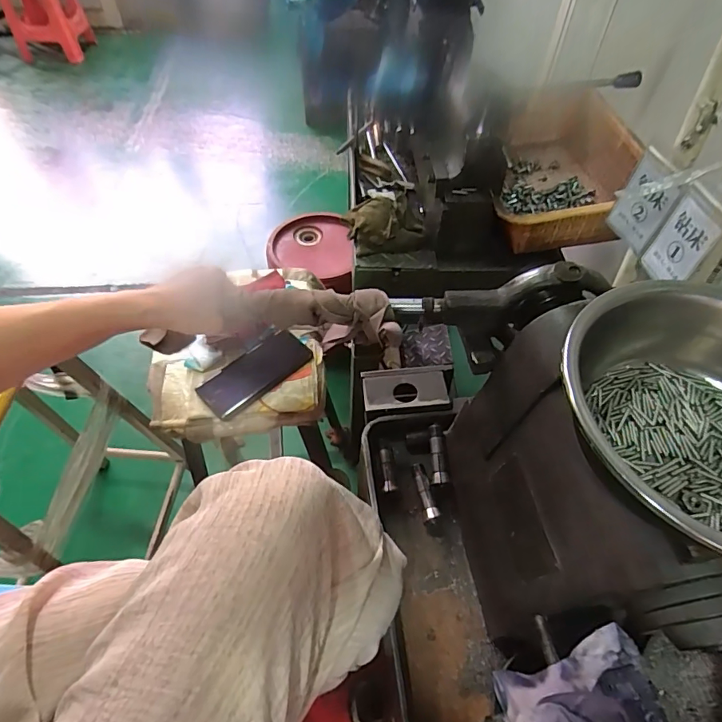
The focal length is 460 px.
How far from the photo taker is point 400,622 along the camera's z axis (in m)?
0.488

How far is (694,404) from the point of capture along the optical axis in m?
0.317

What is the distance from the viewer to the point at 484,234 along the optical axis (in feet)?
2.509

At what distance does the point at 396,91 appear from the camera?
41.56 inches

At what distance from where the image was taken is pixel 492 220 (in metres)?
0.742

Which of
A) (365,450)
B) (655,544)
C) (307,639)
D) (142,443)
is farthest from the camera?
(142,443)

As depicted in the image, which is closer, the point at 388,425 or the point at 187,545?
the point at 187,545

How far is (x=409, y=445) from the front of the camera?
1.973 ft

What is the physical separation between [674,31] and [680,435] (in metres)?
0.948

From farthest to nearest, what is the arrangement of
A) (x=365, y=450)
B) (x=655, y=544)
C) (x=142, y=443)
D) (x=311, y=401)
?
(x=142, y=443) > (x=311, y=401) > (x=365, y=450) > (x=655, y=544)

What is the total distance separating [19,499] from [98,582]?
1.212 metres

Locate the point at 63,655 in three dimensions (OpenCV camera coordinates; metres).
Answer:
(-0.203, 0.201, 0.315)

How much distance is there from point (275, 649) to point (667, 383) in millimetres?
318

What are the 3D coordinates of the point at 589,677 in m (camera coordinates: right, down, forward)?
(0.137, 0.191, 0.278)

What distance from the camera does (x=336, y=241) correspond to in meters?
1.398

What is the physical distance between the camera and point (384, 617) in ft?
1.293

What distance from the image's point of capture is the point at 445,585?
511 millimetres

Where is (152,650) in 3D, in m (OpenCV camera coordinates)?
(-0.125, 0.174, 0.277)

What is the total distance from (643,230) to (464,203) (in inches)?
10.99

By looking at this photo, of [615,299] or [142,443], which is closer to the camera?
[615,299]

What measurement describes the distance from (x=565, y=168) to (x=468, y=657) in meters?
0.888

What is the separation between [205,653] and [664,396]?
1.118 feet

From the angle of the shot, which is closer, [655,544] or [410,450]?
[655,544]
